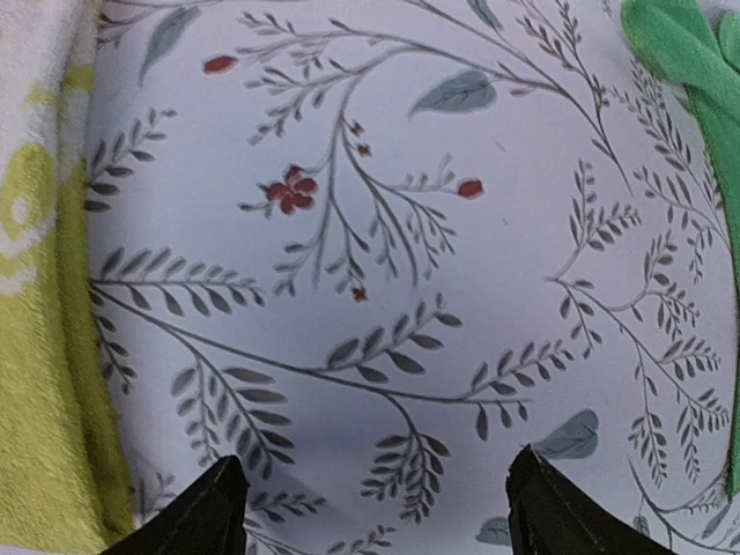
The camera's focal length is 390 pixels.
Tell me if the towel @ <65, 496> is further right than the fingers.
no
